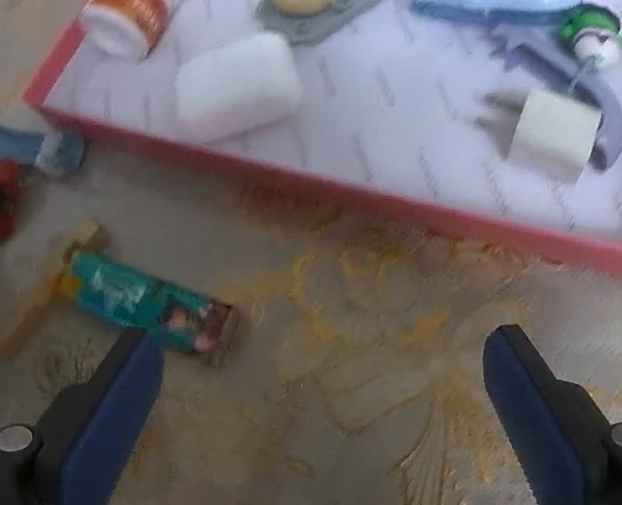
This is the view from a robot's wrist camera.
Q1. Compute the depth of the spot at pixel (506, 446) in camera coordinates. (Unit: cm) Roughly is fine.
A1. 16

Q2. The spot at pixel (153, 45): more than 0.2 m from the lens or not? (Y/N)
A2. Y

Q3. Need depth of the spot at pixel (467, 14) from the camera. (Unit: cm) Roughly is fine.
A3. 20

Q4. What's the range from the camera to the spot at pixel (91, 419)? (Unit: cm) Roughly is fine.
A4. 8

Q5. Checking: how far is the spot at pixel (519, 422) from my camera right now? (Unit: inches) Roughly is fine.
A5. 4

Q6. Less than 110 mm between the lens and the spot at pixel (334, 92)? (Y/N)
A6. N

